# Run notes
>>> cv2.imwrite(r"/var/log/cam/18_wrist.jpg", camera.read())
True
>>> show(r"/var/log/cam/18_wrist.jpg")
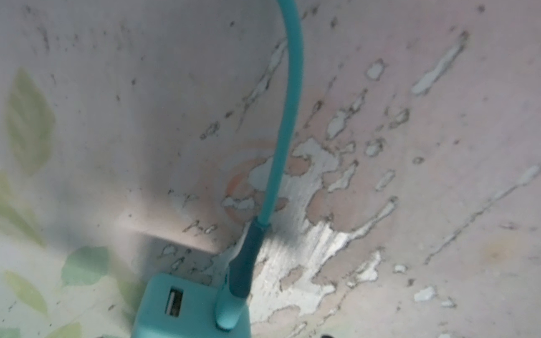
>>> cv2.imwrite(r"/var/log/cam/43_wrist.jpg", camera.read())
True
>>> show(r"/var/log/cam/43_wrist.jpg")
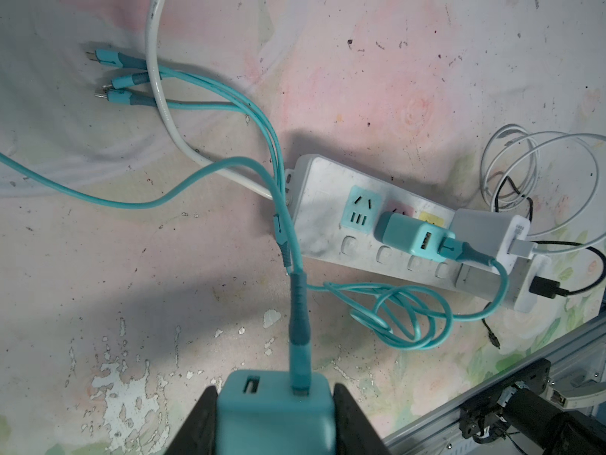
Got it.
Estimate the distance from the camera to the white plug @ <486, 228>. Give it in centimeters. 25.1cm.
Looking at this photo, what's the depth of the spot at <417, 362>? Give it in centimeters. 36.2cm.
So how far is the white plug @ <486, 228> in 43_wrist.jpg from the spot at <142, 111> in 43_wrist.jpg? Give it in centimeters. 29.8cm.
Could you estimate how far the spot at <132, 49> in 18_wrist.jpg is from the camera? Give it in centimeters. 7.1cm.
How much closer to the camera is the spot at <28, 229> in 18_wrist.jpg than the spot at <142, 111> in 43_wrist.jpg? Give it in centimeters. 8.6cm.
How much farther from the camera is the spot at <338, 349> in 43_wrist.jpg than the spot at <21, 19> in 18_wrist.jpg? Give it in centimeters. 23.2cm.
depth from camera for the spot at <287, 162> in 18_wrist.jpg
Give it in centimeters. 8.9cm.
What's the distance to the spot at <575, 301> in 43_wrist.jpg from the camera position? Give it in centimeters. 49.8cm.
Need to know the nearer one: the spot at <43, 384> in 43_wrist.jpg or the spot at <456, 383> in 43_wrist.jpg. The spot at <43, 384> in 43_wrist.jpg.
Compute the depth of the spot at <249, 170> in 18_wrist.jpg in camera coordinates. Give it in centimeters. 8.8cm.
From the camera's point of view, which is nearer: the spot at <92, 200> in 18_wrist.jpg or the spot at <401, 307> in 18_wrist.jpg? The spot at <92, 200> in 18_wrist.jpg.
